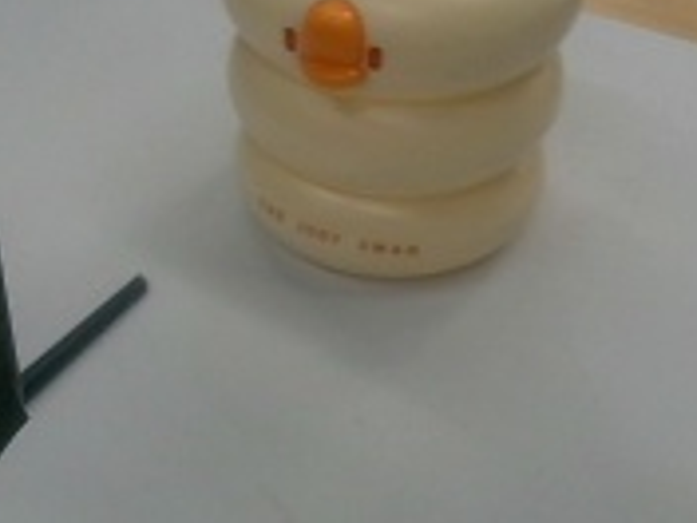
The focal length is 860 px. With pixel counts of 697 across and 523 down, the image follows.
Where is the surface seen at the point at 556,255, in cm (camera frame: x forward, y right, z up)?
(28.6, 6.9, 0.2)

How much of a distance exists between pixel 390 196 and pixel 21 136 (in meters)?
0.162

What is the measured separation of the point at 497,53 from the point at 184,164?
0.140 m

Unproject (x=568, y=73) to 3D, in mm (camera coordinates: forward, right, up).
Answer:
(373, 95, 81)

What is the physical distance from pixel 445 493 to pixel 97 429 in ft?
0.310

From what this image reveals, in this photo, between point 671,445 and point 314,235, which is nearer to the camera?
point 671,445

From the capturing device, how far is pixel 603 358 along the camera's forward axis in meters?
0.252

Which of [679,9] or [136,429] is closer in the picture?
[136,429]

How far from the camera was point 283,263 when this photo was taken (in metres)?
0.281

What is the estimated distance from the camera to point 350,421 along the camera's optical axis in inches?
9.23

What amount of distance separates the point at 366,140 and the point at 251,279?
6.7 cm

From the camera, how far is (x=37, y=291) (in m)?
0.270

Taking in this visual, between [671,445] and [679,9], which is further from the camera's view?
[679,9]

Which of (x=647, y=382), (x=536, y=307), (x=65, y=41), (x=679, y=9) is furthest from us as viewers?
(x=679, y=9)

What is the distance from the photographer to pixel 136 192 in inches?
12.09

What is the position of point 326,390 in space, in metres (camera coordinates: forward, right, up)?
(0.243, -0.006, -0.036)

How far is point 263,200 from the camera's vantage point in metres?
0.270

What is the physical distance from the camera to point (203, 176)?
31.4cm

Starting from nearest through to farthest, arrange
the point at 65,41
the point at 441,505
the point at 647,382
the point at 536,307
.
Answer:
1. the point at 441,505
2. the point at 647,382
3. the point at 536,307
4. the point at 65,41

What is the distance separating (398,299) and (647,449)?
0.281ft

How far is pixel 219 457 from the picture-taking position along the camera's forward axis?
8.87 inches

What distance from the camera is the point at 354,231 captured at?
255mm

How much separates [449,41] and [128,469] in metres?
0.136
